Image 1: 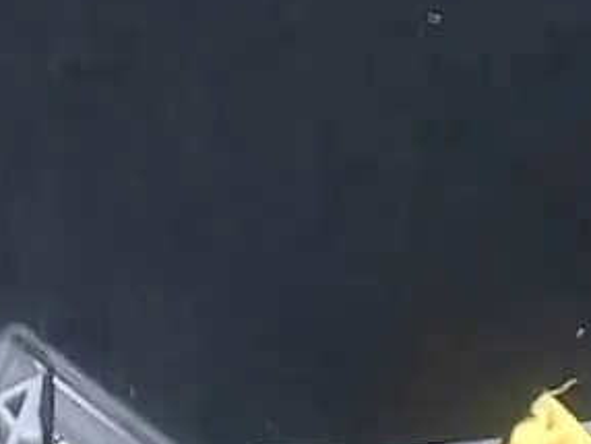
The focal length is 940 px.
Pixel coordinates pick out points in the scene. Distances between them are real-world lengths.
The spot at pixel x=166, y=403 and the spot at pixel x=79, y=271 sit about 4 cm from each other.
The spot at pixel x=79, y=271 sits 23 cm from the camera.
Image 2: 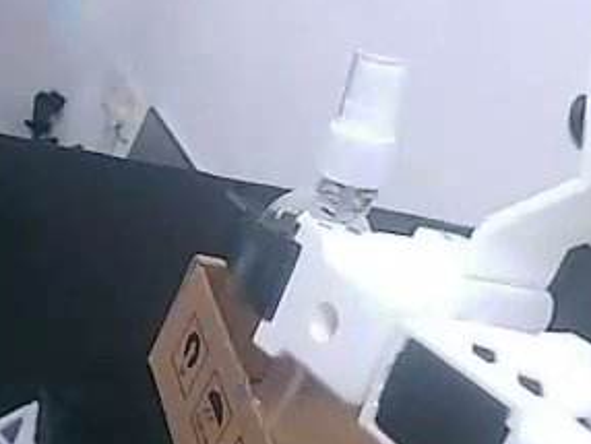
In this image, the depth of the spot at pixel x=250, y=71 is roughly 137 cm.
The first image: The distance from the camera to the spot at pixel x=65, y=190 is 24 cm.
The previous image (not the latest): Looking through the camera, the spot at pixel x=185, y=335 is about 23 cm away.
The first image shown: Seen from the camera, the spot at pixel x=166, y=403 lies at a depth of 23 cm.
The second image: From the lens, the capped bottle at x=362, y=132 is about 34 cm away.
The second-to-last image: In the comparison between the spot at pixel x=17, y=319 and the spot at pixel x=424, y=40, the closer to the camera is the spot at pixel x=17, y=319.
